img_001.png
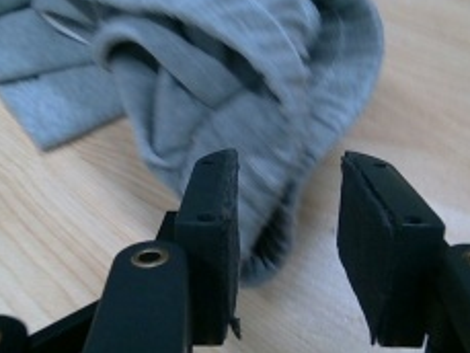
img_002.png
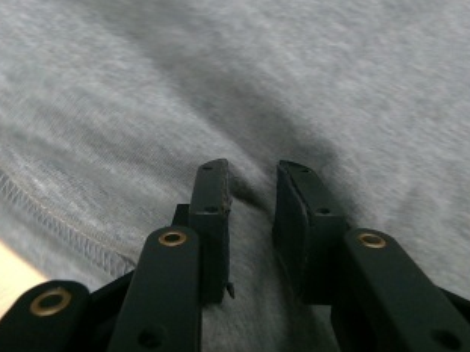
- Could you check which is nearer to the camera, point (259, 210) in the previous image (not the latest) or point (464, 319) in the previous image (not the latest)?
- Point (464, 319) in the previous image (not the latest) is closer.
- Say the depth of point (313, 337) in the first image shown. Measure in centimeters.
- 14.5 cm.
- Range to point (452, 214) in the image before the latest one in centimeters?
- That's 16.4 cm.
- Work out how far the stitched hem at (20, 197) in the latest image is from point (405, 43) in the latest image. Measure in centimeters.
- Looks like 15.2 cm.
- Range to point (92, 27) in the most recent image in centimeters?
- About 12.1 cm from the camera.
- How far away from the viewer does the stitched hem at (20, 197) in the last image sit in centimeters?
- Around 9.6 cm.
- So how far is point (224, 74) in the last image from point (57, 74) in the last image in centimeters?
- I get 6.1 cm.
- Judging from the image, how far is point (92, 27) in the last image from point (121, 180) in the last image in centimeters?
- Around 6.2 cm.
